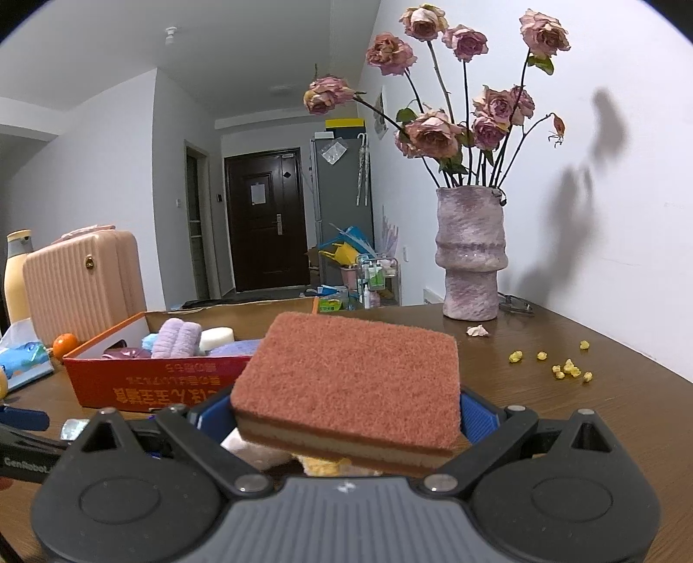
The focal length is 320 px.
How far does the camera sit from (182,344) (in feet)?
1.217

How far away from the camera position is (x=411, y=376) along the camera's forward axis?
129 mm

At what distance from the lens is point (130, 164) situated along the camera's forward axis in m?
2.224

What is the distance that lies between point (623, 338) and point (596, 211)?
224mm

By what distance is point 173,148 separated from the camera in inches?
105.46

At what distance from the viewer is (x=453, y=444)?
0.105 metres

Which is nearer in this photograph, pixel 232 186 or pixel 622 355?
pixel 622 355

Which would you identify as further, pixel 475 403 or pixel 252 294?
pixel 252 294

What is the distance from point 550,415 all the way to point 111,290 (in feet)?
2.380

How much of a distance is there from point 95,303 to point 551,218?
947mm

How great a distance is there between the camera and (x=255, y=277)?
486.1 centimetres

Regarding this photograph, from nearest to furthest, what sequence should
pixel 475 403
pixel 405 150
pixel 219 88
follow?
1. pixel 475 403
2. pixel 405 150
3. pixel 219 88

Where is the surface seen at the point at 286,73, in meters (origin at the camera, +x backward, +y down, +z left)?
(-2.837, -2.676, 0.678)

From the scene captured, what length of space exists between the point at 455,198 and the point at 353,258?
2119mm

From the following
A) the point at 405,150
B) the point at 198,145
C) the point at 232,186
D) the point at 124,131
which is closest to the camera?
the point at 405,150

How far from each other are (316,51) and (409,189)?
2.100 m

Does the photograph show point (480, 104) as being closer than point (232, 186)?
Yes

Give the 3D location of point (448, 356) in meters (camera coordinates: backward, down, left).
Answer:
(-0.140, 0.020, -0.045)

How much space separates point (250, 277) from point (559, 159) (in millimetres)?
4782

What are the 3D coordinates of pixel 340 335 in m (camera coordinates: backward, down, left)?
(-0.147, 0.010, 0.003)

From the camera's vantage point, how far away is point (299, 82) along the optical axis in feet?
10.191

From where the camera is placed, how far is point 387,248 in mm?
2453

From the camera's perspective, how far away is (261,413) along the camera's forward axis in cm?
11.1
